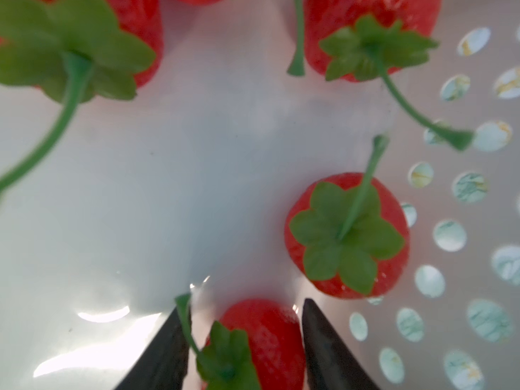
To face the red strawberry at [372, 11] head-on, the hand should translate 3.4 cm right and 9.6 cm up.
The red strawberry at [372, 11] is at a depth of 6.2 cm.
Aligning the claw with the white perforated basket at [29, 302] in the end effector's frame takes 7.4 cm left and 1.5 cm up.
The distance between the camera and the white perforated basket comes out to 8.2 cm.
